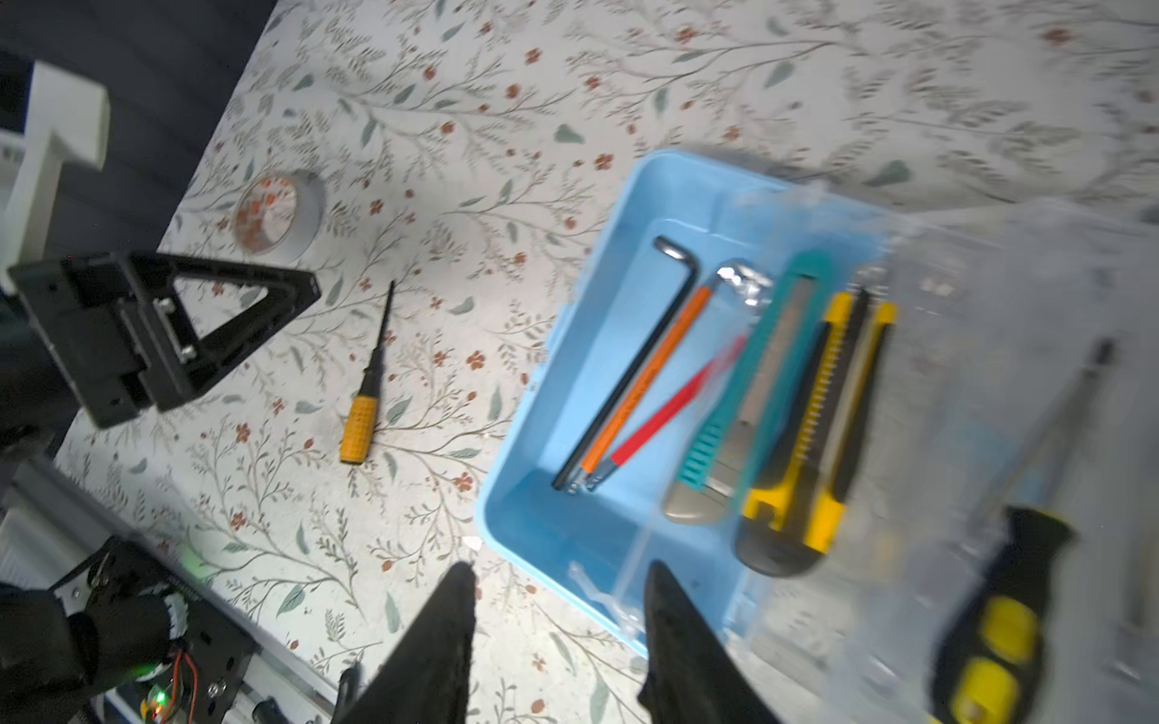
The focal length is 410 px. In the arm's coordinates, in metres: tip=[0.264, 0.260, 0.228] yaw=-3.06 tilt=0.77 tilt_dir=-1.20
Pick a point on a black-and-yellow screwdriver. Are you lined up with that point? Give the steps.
Black-and-yellow screwdriver: pixel (1004, 602)
Going straight down, the gripper lands at: (632, 506)
Error right in the picture ~ 0.139 m
Error up in the picture ~ -0.018 m
Picture right, in the arm's axes = (cos(yaw), sin(yaw)) = (cos(-3.06), sin(-3.06)) = (-0.997, -0.082)
Picture up, in the arm's axes = (-sin(yaw), cos(yaw)) = (0.082, -0.997)
Move = error right * picture right + error up * picture up = 0.139 * (-0.997, -0.082) + (-0.018) * (0.082, -0.997) = (-0.140, 0.007) m
Goal = tip + move = (0.264, 0.260) + (-0.140, 0.007) = (0.124, 0.267) m
Distance to move = sqrt((-0.140)**2 + 0.007**2) = 0.140 m
Lined up (within 0.02 m)? 0.140 >= 0.02, so no
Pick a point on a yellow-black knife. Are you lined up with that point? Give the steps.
Yellow-black knife: pixel (809, 426)
Going straight down, the gripper lands at: (632, 506)
Error right in the picture ~ 0.097 m
Error up in the picture ~ 0.043 m
Picture right, in the arm's axes = (cos(yaw), sin(yaw)) = (cos(-3.06), sin(-3.06)) = (-0.997, -0.082)
Picture up, in the arm's axes = (-sin(yaw), cos(yaw)) = (0.082, -0.997)
Move = error right * picture right + error up * picture up = 0.097 * (-0.997, -0.082) + 0.043 * (0.082, -0.997) = (-0.093, -0.051) m
Goal = tip + move = (0.264, 0.260) + (-0.093, -0.051) = (0.171, 0.209) m
Distance to move = sqrt((-0.093)**2 + (-0.051)**2) = 0.106 m
Lined up (within 0.02 m)? 0.106 >= 0.02, so no
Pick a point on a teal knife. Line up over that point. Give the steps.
Teal knife: pixel (746, 388)
Going straight down, the gripper lands at: (632, 506)
Error right in the picture ~ 0.070 m
Error up in the picture ~ 0.063 m
Picture right, in the arm's axes = (cos(yaw), sin(yaw)) = (cos(-3.06), sin(-3.06)) = (-0.997, -0.082)
Picture up, in the arm's axes = (-sin(yaw), cos(yaw)) = (0.082, -0.997)
Move = error right * picture right + error up * picture up = 0.070 * (-0.997, -0.082) + 0.063 * (0.082, -0.997) = (-0.065, -0.069) m
Goal = tip + move = (0.264, 0.260) + (-0.065, -0.069) = (0.199, 0.191) m
Distance to move = sqrt((-0.065)**2 + (-0.069)**2) = 0.095 m
Lined up before moving (within 0.02 m)? 0.095 >= 0.02, so no
